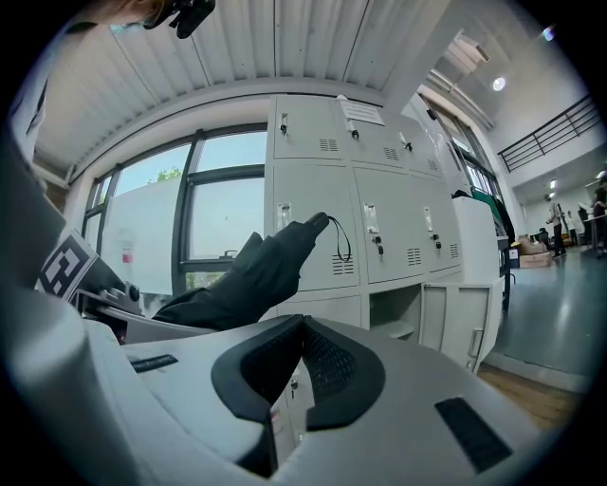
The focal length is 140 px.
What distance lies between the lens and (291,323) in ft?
0.317

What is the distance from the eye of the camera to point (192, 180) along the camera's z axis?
1.082 meters

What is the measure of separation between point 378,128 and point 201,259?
1.461 metres

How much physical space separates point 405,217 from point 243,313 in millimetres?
576

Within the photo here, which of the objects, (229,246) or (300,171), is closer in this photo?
(300,171)

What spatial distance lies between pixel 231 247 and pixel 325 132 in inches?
39.48

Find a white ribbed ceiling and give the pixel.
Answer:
(285,48)

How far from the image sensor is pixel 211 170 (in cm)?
110.6

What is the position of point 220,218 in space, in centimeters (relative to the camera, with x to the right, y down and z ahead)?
(-69.6, -19.4, 109.3)

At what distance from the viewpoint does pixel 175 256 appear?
3.130 feet

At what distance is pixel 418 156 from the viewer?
528 millimetres

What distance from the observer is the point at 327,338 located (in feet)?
0.243

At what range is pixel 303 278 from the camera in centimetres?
40.3

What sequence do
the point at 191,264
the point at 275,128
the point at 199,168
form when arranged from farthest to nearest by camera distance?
1. the point at 199,168
2. the point at 191,264
3. the point at 275,128

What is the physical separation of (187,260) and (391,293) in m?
1.475

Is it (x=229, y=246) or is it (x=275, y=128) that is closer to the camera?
(x=275, y=128)

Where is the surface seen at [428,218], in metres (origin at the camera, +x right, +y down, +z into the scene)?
(0.510, -0.095, 0.476)

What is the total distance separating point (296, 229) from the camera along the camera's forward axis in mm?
184
